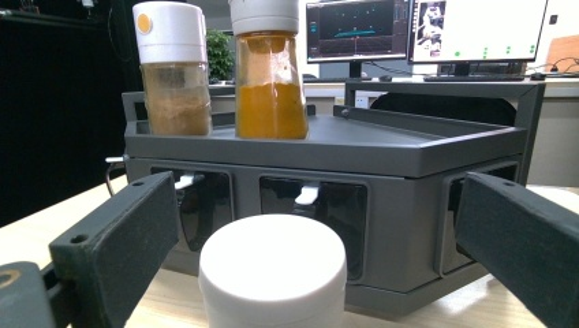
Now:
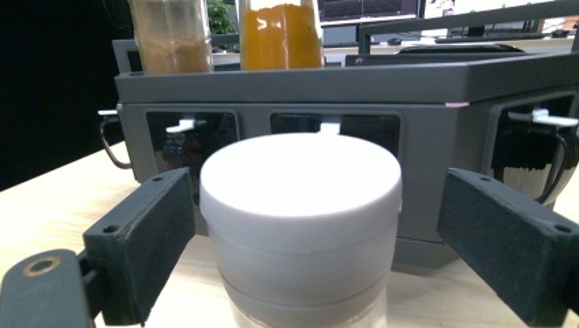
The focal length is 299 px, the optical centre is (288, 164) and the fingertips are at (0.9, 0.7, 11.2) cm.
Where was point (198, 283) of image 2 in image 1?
[189, 324]
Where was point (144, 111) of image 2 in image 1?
[149, 166]
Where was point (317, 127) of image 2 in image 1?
[299, 191]
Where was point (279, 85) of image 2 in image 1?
[267, 152]
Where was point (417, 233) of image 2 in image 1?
[385, 283]
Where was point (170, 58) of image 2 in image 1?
[174, 119]
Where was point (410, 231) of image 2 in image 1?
[379, 281]
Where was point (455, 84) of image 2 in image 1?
[411, 162]
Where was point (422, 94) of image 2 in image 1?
[386, 169]
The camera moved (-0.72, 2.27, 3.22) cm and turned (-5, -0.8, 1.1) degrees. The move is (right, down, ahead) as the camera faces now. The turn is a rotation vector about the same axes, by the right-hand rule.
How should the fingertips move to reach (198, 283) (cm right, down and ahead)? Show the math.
Match in image 1: (189, 324)
Lens distortion: small, but the parallax is too slight for a reliable depth
Depth by eye ≈ 22.9 cm
Right of the camera = (x - centre x) × depth / focal length = (198 - 288) × 22.9 / 299 = -6.9 cm
Down from the camera = (y - centre y) × depth / focal length = (283 - 164) × 22.9 / 299 = 9.1 cm
Offset = (right, down, depth) - fingertips = (-6.9, 9.1, 22.9) - (0.9, 0.7, 11.2) = (-7.8, 8.4, 11.7) cm
Is that point where the fingertips would close? no
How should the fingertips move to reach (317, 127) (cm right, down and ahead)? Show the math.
Match in image 1: (299, 191)
Lens distortion: small
Without the rotation = (299, 191) rotated by (5, 0.8, -1.1) degrees = (303, 165)
Disparity in y = 165 - 127 = 38 px
Pixels from centre = 165 - 164 = 1 px
Depth = (focal length × move down - pixels from centre × move ahead) / disparity = (299 × 2.27 - 1 × 3.22) / 38 = (678.73 - 3.22) / 38 = 675.51 / 38 = 17.8 cm
Right of the camera = (x - centre x) × depth / focal length = (317 - 288) × 17.8 / 299 = 1.7 cm
Down from the camera = (y - centre y) × depth / focal length = (127 - 164) × 17.8 / 299 = -2.2 cm
Offset = (right, down, depth) - fingertips = (1.7, -2.2, 17.8) - (0.9, 0.7, 11.2) = (0.8, -2.9, 6.6) cm
Is that point where the fingertips would close? no
